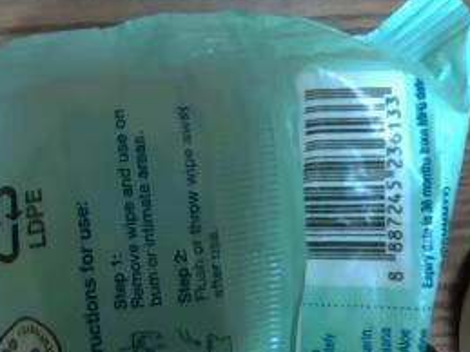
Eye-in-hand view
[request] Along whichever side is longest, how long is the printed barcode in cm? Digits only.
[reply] 2.2
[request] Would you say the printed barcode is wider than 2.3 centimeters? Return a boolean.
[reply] False
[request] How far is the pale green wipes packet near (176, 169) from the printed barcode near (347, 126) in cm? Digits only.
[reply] 2.3
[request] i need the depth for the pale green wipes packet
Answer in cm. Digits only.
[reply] 7.4
